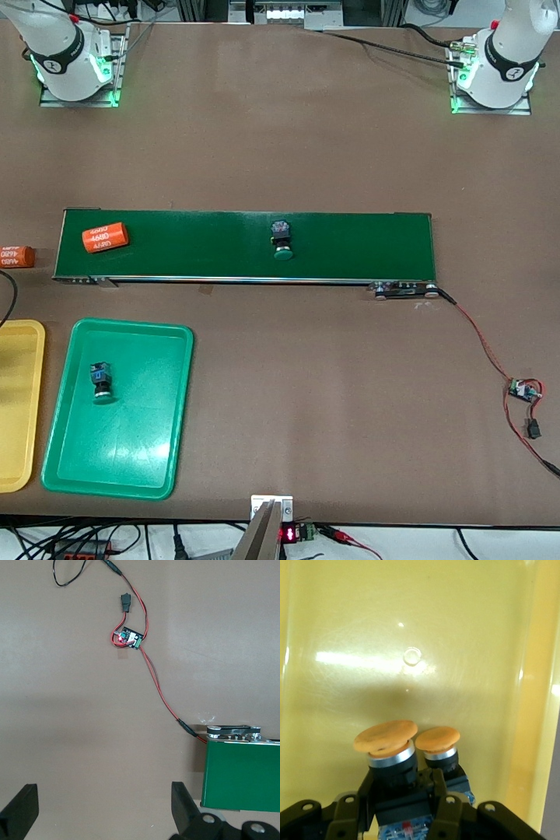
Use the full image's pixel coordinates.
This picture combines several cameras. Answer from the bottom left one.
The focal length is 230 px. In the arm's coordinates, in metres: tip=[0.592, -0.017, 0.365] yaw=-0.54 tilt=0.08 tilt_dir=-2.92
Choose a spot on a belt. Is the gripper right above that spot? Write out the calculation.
Belt: at (255, 776)
Where the gripper would land: (125, 705)
Offset right in the image ≈ 0.273 m
Offset up in the image ≈ -0.139 m
Image right, in the arm's axes = (cos(yaw), sin(yaw)) = (cos(-0.54), sin(-0.54)) = (0.858, -0.514)
Image up, in the arm's axes = (-sin(yaw), cos(yaw)) = (0.514, 0.858)
Move = offset right × image right + offset up × image up = 0.273 × (0.858, -0.514) + (-0.139) × (0.514, 0.858) = (0.163, -0.260) m
New position = tip + move = (0.592, -0.017) + (0.163, -0.260) = (0.755, -0.277) m
Length of the move = √(0.163² + (-0.260)²) = 0.307 m
Lined up (within 0.02 m)? 0.307 ≥ 0.02, so no
